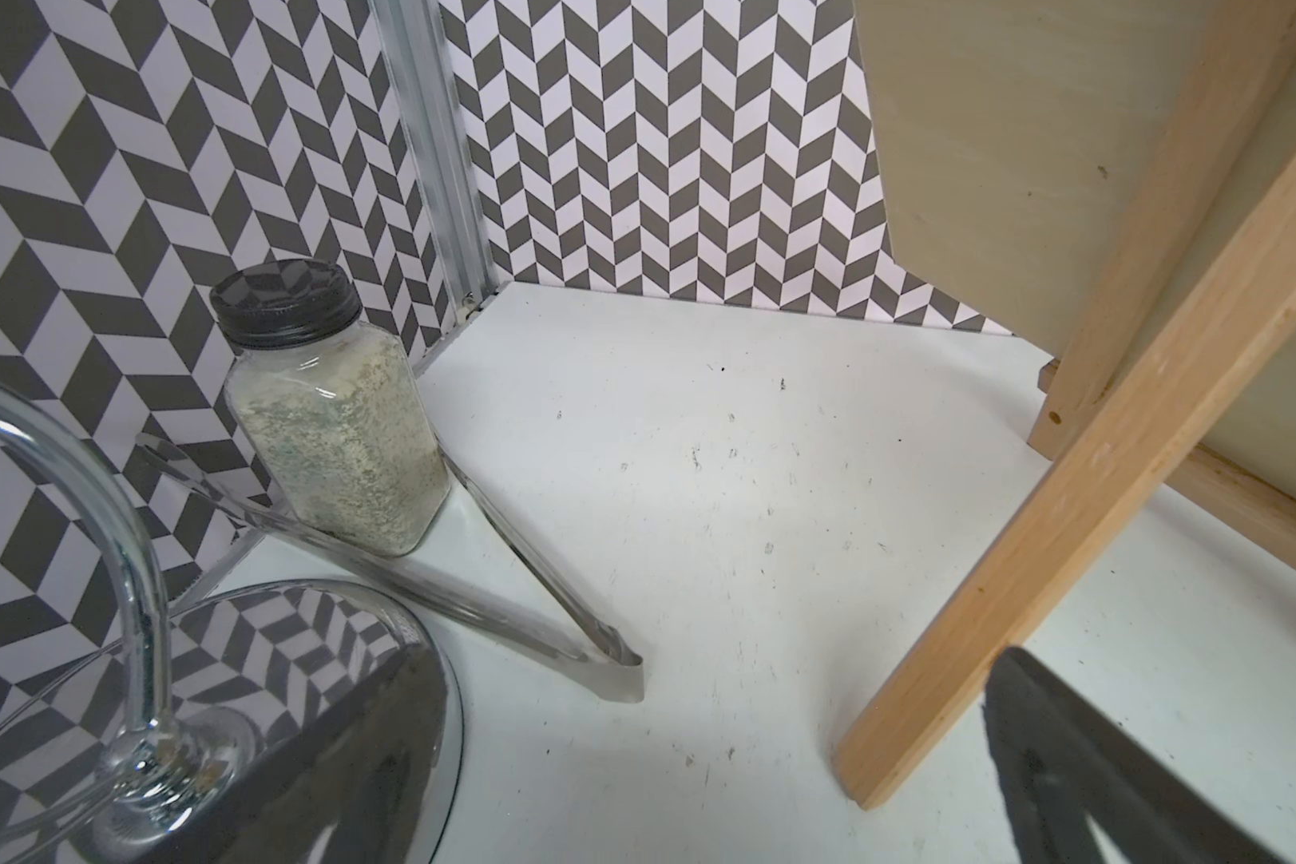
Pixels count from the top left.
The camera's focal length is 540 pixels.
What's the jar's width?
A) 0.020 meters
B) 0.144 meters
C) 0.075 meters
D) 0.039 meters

C

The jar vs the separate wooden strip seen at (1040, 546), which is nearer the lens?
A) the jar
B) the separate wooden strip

B

